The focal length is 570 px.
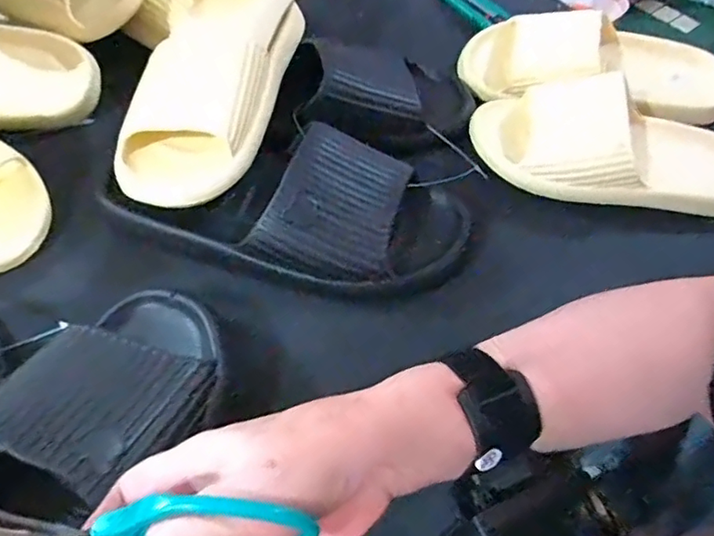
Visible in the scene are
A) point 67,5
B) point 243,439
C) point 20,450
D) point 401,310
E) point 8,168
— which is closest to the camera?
point 243,439

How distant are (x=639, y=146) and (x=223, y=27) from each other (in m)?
0.37

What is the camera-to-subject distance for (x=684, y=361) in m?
0.28

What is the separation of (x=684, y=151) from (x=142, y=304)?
0.46 m

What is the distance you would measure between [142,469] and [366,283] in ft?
0.61

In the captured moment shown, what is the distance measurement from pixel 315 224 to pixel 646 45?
0.39 metres

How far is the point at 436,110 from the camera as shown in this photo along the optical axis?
494 mm

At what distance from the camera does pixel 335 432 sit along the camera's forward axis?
23.2 cm

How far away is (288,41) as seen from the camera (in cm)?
49.3

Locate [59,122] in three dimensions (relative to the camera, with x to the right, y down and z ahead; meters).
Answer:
(-0.263, -0.130, 0.520)

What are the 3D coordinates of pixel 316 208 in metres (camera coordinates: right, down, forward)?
(-0.027, -0.041, 0.394)

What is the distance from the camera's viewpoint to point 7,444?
28.5 cm

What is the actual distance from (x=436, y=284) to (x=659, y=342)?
0.518 ft

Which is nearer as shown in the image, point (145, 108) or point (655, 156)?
point (145, 108)

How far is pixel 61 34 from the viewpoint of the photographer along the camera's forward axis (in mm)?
519

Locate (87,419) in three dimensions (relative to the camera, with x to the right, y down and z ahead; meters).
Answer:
(-0.134, 0.075, 0.298)

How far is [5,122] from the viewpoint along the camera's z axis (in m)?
0.51

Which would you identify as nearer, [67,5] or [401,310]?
[401,310]

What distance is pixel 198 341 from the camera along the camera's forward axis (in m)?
0.36

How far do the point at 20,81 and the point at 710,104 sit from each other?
0.62 m

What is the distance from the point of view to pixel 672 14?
84.0 cm

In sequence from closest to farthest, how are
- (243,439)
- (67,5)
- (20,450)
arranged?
(243,439)
(20,450)
(67,5)

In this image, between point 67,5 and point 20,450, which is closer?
point 20,450
